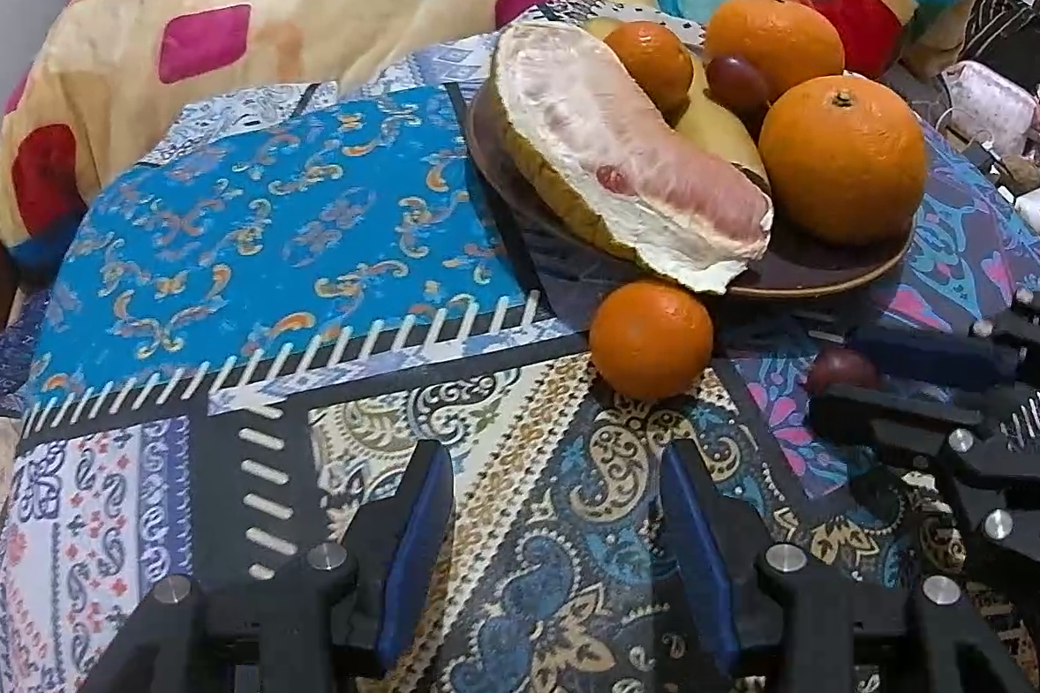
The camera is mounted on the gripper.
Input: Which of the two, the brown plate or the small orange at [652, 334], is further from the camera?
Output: the brown plate
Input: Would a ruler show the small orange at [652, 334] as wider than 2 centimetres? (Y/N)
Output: Y
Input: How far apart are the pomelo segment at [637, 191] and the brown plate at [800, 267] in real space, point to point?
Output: about 7.0 centimetres
